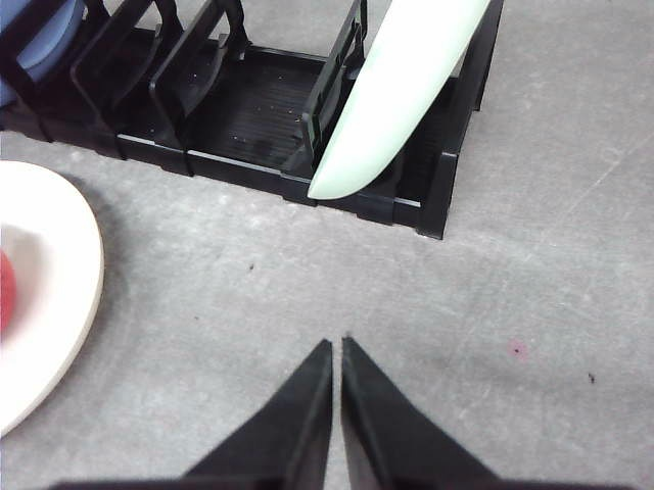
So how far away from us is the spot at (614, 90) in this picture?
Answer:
The camera is 319 millimetres from the spot at (614, 90).
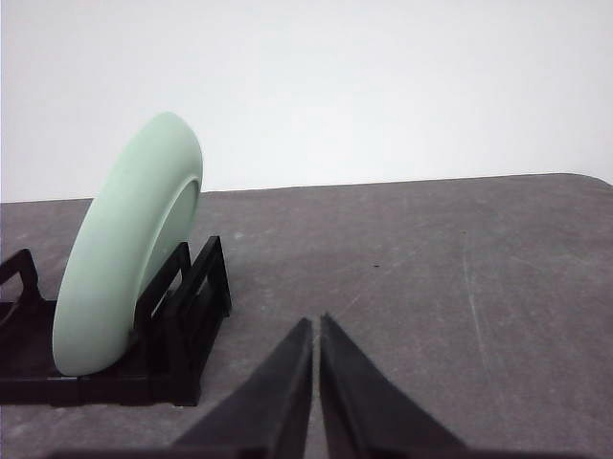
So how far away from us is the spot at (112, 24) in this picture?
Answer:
The camera is 643 millimetres from the spot at (112, 24).
